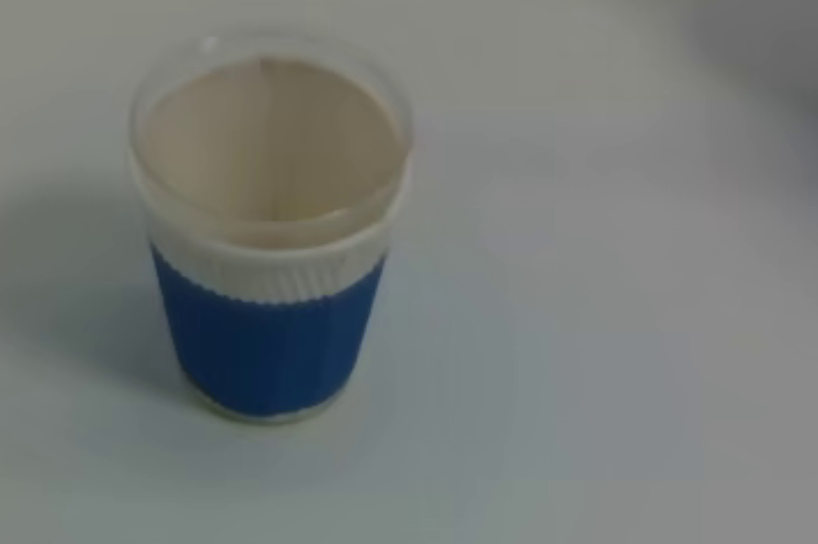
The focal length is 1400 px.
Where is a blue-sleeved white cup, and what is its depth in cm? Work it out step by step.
Position in the image: (273, 137)
Edges: (271, 33), (271, 420)
Span in pixels = 420 - 33 = 387 px
Real span ≈ 11.2 cm
Depth = focal length * real span / span in pixels = 1400 * 11.2 / 387 = 40.5 cm
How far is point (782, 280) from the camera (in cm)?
46.4
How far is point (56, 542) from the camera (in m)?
0.398
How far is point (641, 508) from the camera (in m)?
0.407
